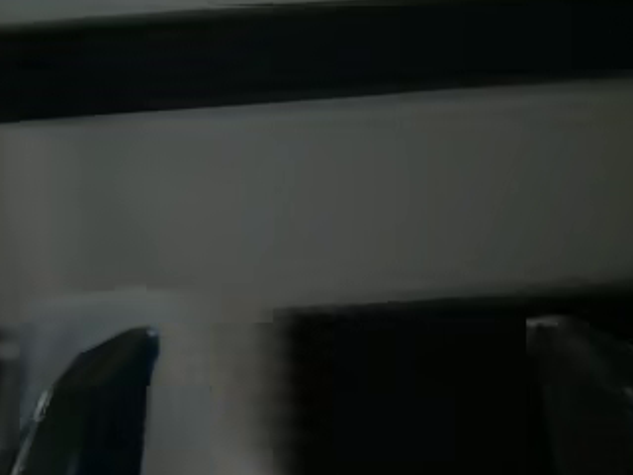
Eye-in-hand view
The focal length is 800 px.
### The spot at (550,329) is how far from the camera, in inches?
That's 4.1 in.

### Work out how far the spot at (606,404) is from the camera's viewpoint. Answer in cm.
Estimated at 8.7 cm.

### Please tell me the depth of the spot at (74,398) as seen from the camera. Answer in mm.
I'd estimate 83 mm.

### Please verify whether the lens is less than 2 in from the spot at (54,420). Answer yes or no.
No.

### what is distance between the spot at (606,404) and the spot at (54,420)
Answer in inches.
2.3 in or so.

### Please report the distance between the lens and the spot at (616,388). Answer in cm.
The camera is 8.7 cm from the spot at (616,388).

